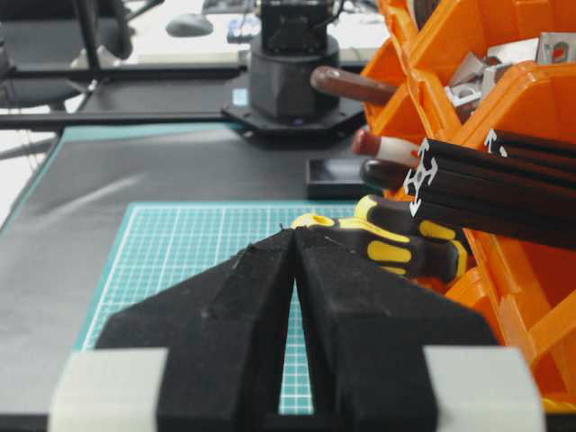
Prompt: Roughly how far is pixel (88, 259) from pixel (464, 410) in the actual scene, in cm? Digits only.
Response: 53.3

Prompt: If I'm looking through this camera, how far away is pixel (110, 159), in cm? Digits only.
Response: 69.3

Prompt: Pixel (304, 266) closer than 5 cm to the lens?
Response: No

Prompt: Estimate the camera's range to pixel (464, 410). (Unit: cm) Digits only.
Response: 6.5

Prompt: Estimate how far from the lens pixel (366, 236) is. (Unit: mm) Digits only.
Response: 298

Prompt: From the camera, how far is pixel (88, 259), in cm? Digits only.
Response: 55.6

